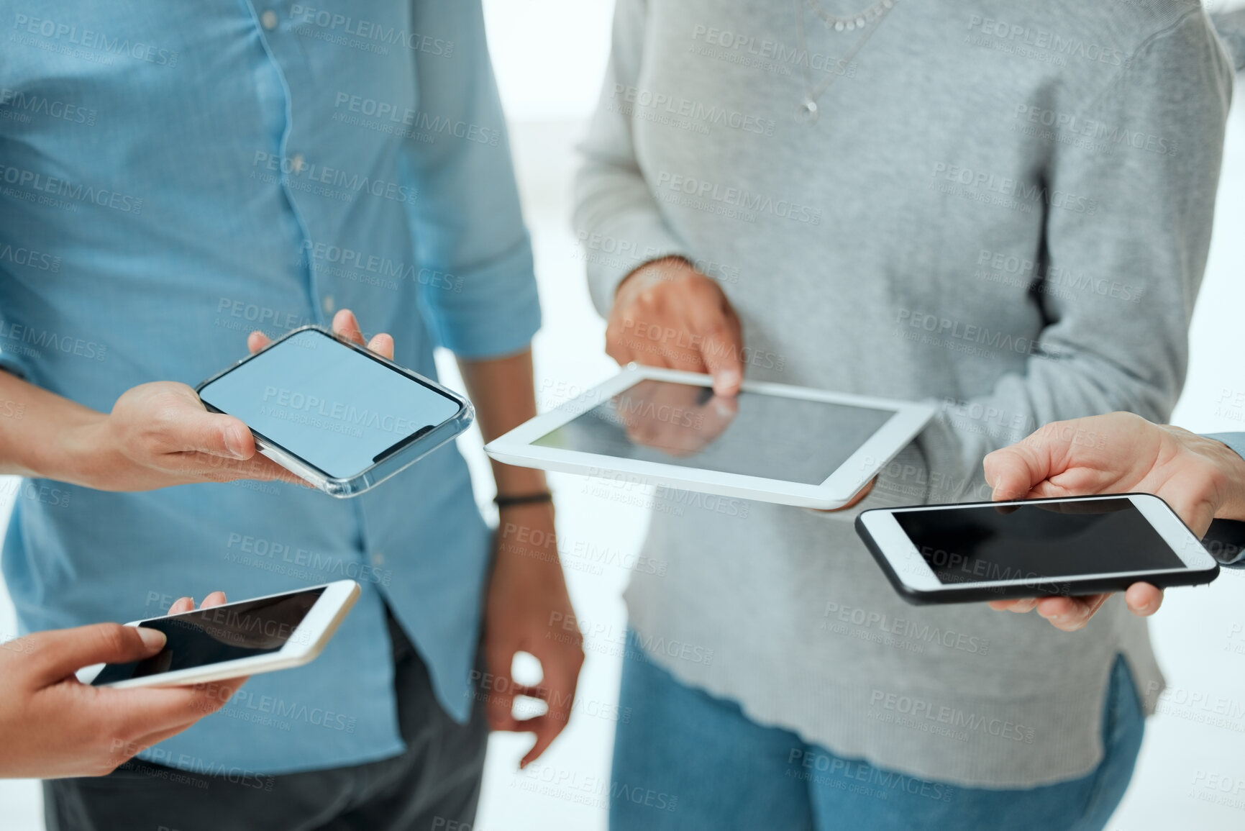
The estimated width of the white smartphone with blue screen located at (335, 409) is 7.1 cm.
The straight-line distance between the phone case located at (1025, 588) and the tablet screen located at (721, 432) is 18.5 cm.
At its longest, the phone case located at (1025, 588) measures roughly 14.1 cm.
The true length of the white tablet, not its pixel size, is 21.5 cm.
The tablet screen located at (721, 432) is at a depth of 61.3 cm.
